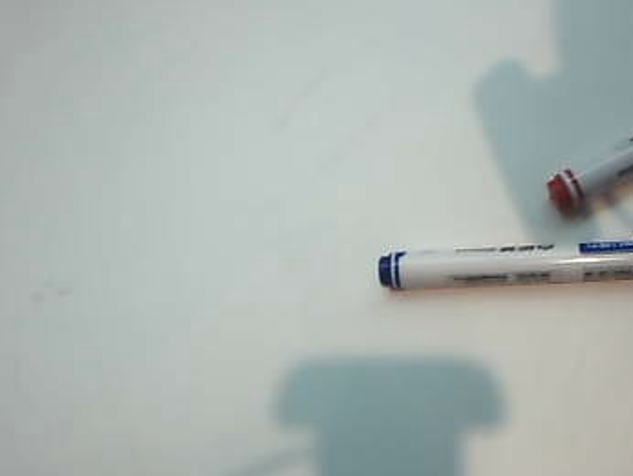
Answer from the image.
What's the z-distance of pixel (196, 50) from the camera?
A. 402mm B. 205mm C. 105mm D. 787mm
A
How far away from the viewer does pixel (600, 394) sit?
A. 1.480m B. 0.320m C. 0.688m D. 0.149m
B
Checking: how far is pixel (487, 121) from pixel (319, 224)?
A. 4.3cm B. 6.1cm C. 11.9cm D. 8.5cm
D
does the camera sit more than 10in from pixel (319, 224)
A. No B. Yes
B
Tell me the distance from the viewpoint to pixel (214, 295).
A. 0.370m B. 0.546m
A
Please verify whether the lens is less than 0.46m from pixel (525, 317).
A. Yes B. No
A
